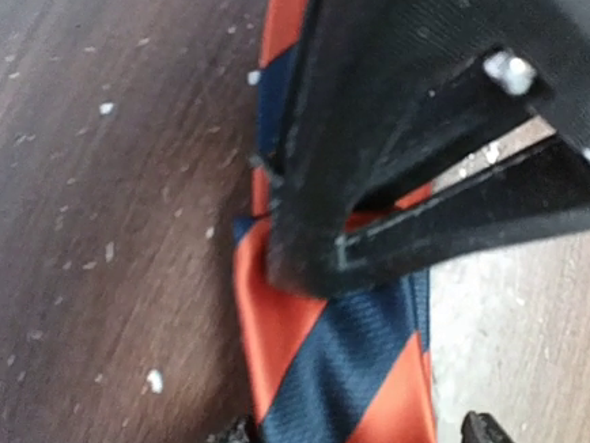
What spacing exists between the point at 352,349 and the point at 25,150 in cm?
10.2

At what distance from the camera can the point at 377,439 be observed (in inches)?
3.25

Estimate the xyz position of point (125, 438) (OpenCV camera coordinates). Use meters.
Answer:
(-0.044, 0.055, 0.103)

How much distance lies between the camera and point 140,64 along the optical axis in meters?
0.119

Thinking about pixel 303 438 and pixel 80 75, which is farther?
pixel 80 75

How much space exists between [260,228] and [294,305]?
1.7cm

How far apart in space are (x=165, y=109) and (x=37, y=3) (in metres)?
0.063

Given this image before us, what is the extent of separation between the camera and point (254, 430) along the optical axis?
0.093 metres

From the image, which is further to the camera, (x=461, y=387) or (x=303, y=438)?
(x=461, y=387)

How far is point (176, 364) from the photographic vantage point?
0.107m

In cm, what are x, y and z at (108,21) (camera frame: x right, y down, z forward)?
(-5.8, -5.8, 12.1)

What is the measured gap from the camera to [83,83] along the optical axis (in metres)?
0.117

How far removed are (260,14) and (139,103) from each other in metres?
0.043

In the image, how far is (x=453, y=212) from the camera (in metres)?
0.073

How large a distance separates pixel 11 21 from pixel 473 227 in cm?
14.7

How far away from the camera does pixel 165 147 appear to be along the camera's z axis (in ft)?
0.379

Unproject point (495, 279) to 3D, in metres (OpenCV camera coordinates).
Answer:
(0.054, 0.016, 0.114)

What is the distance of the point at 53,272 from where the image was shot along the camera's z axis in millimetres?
109

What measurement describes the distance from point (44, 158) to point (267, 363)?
0.270 feet

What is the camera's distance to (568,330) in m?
0.113

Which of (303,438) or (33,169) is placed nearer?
(303,438)
